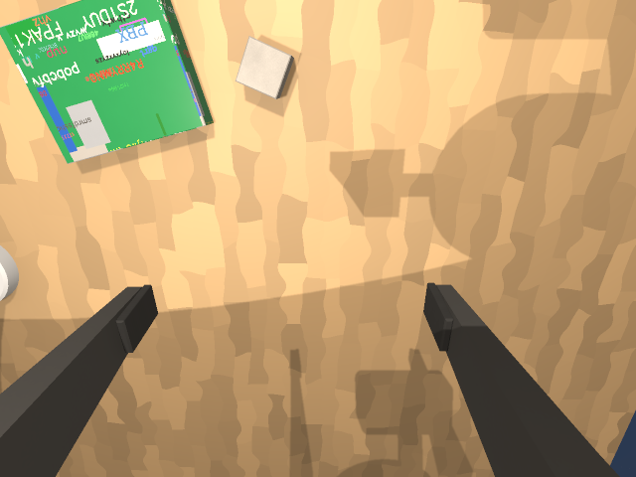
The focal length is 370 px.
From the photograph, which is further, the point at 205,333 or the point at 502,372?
the point at 205,333

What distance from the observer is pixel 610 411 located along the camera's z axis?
1.753 feet

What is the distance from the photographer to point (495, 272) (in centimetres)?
44.8

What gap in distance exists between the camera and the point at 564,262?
442 mm

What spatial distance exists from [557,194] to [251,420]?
0.502 meters

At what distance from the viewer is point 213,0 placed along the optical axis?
0.340 metres

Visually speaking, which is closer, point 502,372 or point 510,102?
point 502,372

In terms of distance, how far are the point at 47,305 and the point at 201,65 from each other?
36.0cm

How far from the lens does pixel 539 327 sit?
478 mm

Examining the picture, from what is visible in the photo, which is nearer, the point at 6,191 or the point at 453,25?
the point at 453,25

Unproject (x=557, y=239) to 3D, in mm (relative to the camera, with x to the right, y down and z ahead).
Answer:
(281, 2, 431)

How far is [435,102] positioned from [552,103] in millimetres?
118

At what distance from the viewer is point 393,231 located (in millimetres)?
427

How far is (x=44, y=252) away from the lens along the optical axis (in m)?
0.440

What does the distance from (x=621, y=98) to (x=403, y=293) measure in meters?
0.302

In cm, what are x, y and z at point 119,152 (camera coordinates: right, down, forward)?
(-21.2, -9.2, 39.4)

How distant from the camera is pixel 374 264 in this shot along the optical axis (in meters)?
0.444
